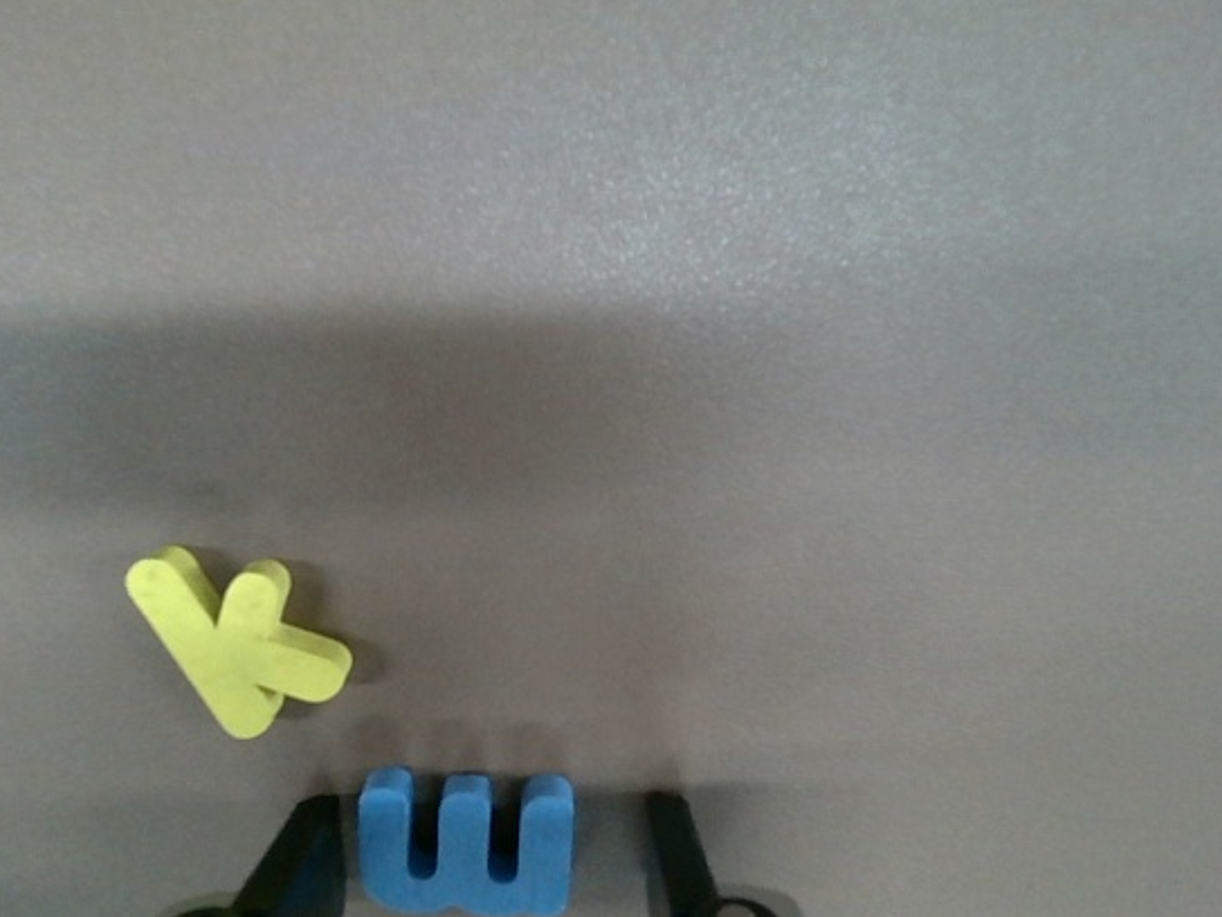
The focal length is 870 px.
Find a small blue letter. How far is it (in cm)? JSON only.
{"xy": [466, 841], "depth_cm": 14.5}
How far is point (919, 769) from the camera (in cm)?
15.0
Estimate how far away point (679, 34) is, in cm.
12.2
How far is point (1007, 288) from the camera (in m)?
0.130
